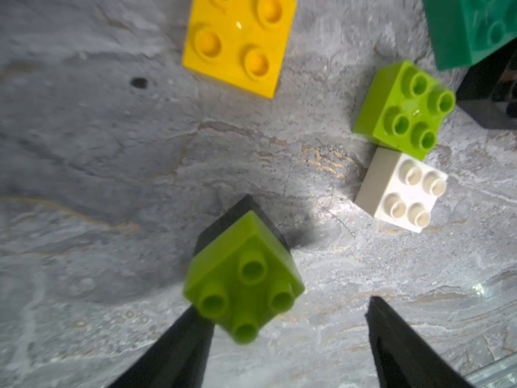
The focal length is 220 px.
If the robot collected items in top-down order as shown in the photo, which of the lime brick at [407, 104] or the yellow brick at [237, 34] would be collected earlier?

The yellow brick.

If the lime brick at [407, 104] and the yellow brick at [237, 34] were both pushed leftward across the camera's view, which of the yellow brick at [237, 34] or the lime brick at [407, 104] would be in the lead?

The yellow brick.

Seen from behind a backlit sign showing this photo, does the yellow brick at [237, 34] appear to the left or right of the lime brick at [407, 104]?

Right.

